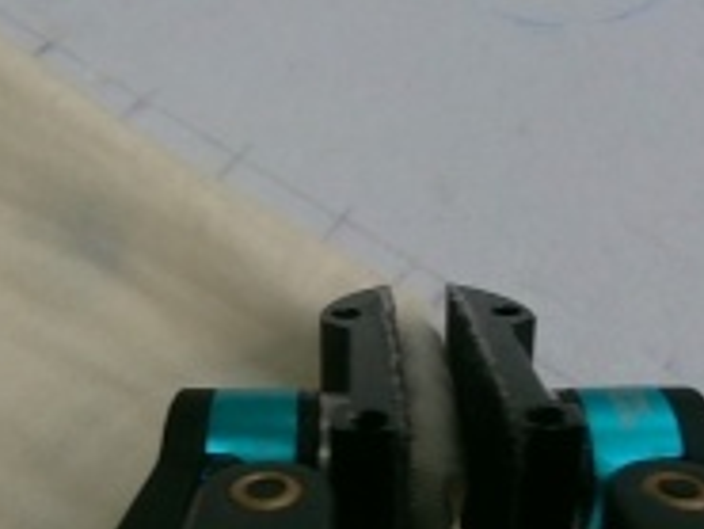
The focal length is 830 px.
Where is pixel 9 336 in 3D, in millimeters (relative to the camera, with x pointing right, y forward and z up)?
(-40, 96, -9)

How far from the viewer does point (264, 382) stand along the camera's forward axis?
0.10 m

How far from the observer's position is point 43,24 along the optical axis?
0.466 ft

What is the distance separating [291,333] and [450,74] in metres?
0.07

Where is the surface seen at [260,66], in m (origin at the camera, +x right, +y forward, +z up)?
(-0.016, 0.146, 0.034)

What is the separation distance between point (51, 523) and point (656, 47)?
14.0 cm

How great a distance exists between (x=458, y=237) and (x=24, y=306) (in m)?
0.07

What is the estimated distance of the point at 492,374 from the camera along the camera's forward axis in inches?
3.25

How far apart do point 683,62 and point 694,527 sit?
12.5 centimetres

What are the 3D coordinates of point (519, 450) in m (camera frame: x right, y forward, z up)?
(0.015, 0.073, -0.017)

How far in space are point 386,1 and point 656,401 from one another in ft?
0.34

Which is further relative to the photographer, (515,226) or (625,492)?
(515,226)

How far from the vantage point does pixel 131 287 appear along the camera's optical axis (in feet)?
0.34

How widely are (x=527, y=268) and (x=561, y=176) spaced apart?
0.02 metres

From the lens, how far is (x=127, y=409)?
3.68 inches

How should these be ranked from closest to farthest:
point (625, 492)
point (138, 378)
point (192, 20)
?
point (625, 492) < point (138, 378) < point (192, 20)

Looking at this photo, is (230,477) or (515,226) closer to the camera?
(230,477)

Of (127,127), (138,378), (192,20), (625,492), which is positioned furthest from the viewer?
(192,20)

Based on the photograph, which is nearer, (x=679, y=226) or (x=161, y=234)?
(x=161, y=234)

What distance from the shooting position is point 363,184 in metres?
0.14

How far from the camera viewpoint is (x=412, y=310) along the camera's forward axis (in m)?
0.11

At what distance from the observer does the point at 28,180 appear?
0.363 feet

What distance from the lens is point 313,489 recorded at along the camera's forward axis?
0.07 metres
